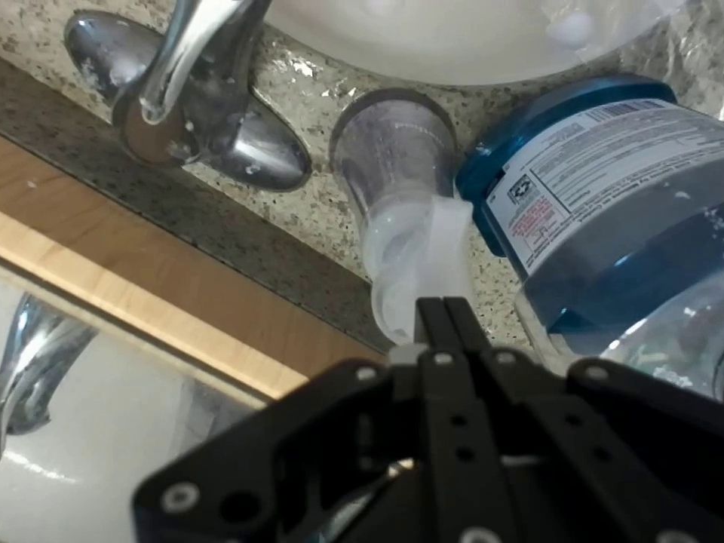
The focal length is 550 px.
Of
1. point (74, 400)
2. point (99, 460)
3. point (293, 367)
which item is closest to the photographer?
point (293, 367)

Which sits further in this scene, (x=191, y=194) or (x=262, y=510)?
(x=191, y=194)

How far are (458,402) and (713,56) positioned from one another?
0.334m

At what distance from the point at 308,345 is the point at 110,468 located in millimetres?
356

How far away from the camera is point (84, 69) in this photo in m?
0.318

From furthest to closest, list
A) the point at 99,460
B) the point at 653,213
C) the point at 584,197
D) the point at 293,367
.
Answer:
the point at 99,460 → the point at 293,367 → the point at 584,197 → the point at 653,213

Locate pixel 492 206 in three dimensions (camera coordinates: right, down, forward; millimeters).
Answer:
(69, -34, 296)

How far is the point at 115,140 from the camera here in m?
0.329

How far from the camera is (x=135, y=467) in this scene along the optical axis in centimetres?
52.5

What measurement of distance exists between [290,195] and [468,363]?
257mm

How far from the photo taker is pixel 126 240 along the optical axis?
0.260 metres

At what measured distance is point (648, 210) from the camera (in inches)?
7.57

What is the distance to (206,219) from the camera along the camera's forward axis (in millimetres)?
323

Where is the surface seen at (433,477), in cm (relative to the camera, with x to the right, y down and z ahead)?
(1.0, 3.0, 8.2)

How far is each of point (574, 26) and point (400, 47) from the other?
101 mm

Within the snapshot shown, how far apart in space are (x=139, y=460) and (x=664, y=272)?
49.3cm

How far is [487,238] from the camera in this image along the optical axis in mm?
329

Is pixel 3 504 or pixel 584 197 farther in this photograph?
pixel 3 504

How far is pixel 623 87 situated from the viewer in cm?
29.9

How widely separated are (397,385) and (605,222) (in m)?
0.122

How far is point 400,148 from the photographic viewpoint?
10.94 inches

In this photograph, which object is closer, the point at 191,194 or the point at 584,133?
the point at 584,133

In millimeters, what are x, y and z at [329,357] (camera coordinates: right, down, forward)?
(-18, 46, 294)
